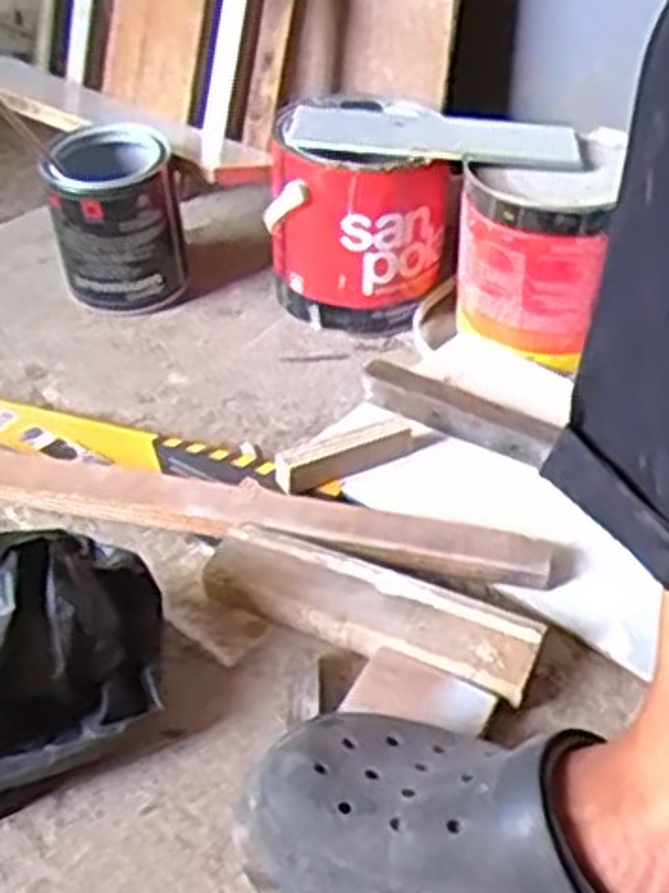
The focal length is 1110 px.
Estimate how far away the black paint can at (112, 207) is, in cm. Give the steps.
Endpoints: (115, 123), (116, 313)
Physical size ≈ 16.7 cm
Size in the image = √((116 − 115)² + (313 − 123)²) = 190 px
Distance from the camera = focal length × physical size / size in the image = 1110 × 16.7 / 190 = 97.6 cm
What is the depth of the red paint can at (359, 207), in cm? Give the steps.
Endpoints: (360, 96), (362, 336)
Physical size ≈ 21.4 cm
Size in the image = √((362 − 360)² + (336 − 96)²) = 240 px
Distance from the camera = focal length × physical size / size in the image = 1110 × 21.4 / 240 = 99.0 cm
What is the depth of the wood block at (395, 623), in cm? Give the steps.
Endpoints: (211, 556), (535, 666)
Physical size ≈ 21.4 cm
Size in the image = √((535 − 211)² + (666 − 556)²) = 342 px
Distance from the camera = focal length × physical size / size in the image = 1110 × 21.4 / 342 = 69.5 cm
